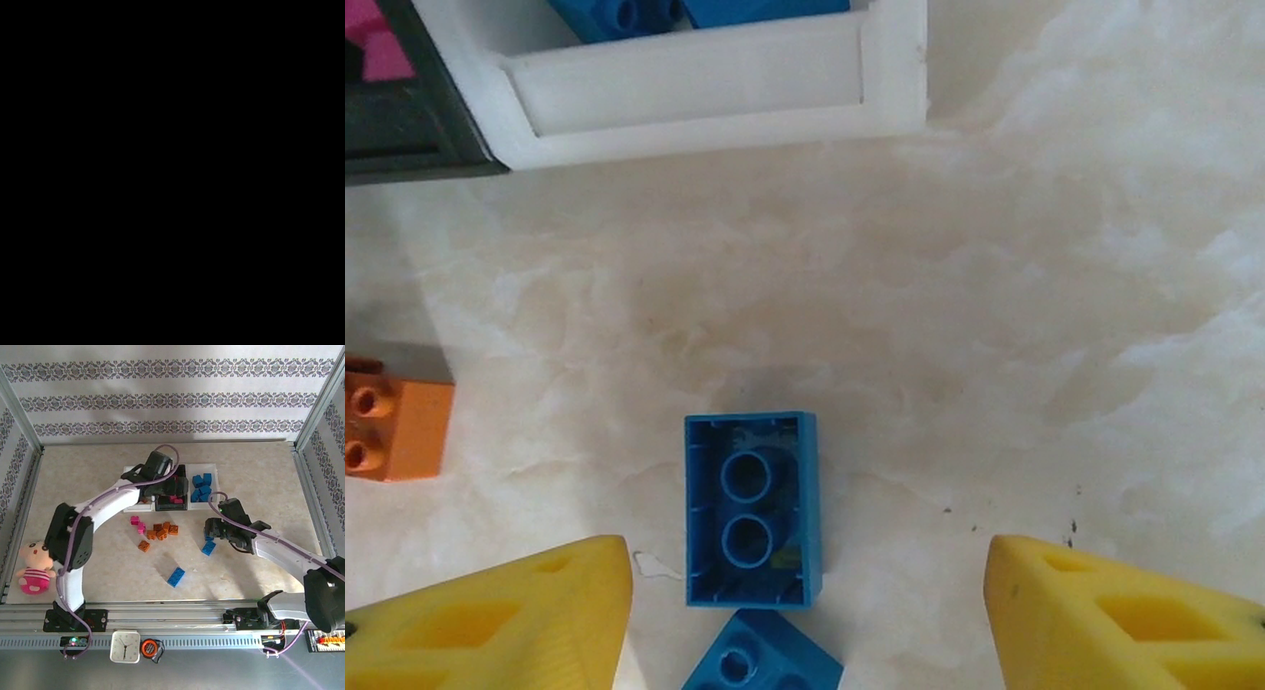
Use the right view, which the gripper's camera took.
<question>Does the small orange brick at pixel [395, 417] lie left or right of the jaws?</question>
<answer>left</answer>
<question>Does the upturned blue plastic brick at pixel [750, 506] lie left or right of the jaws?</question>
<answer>left</answer>
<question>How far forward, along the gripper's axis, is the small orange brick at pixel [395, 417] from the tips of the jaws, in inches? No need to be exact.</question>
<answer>~3 inches</answer>
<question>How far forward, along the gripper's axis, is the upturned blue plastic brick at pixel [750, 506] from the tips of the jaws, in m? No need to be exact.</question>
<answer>~0.05 meters</answer>
